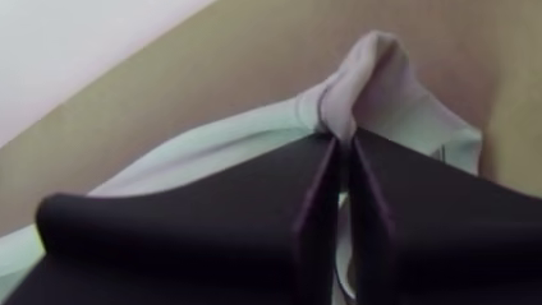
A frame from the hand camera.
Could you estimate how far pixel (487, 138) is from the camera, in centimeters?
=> 16.9 centimeters
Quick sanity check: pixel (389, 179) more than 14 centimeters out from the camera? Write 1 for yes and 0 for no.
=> 0
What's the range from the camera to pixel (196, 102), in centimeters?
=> 26.6 centimeters
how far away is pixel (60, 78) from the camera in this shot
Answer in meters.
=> 0.358 meters
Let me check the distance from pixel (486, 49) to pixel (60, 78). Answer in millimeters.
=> 339 millimeters
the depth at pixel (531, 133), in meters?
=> 0.158 meters
